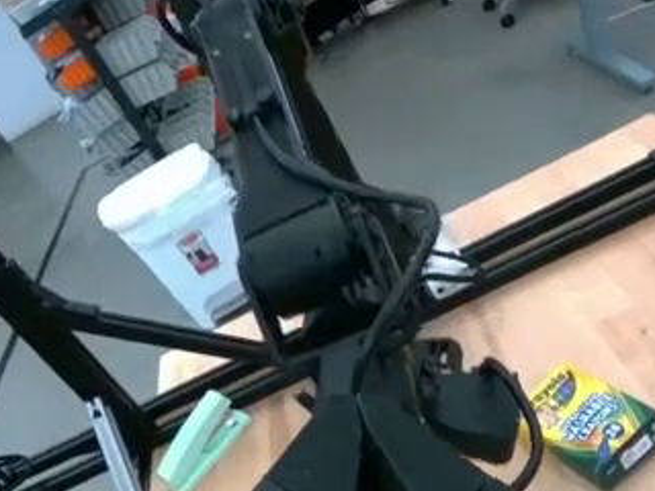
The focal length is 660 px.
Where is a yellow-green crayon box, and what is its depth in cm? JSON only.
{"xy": [592, 426], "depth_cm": 52.6}
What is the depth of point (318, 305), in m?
0.366
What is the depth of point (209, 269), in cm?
242.2
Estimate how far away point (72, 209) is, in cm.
448.1
